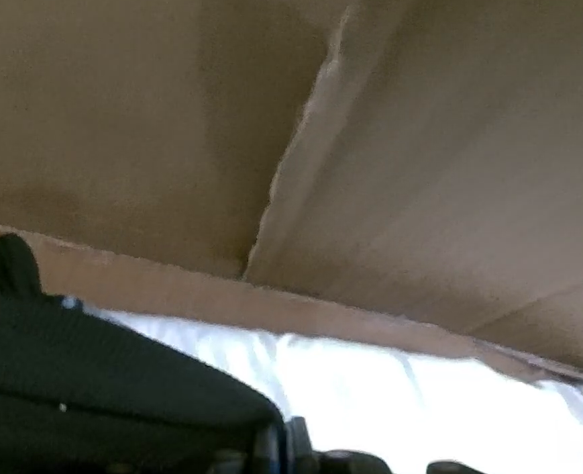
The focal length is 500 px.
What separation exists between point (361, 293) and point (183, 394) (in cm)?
10.0

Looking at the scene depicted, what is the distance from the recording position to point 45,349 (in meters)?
0.13

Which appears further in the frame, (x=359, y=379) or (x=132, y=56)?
(x=359, y=379)

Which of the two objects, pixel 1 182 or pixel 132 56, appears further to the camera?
pixel 1 182

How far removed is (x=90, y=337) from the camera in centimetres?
13.9

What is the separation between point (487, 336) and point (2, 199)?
235 mm

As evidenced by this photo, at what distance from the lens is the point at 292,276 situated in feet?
0.70

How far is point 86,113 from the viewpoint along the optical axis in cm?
15.9

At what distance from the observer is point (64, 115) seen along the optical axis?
161mm

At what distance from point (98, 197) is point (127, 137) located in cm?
3.7

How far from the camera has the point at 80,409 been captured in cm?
12.7

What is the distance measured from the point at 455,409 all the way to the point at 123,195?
0.524ft

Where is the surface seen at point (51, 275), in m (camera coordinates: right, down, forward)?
(-0.100, 0.014, 0.191)

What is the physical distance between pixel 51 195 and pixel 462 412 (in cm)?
19.5

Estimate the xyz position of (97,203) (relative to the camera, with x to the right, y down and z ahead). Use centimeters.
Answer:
(-7.9, -1.5, 19.4)

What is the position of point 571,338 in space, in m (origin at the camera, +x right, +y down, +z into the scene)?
(0.135, 0.045, 0.208)

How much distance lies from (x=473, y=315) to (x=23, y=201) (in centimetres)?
20.7

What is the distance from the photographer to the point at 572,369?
233 mm

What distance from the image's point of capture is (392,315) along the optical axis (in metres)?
0.22

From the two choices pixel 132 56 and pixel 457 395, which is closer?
pixel 132 56

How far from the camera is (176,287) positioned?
20.5 centimetres
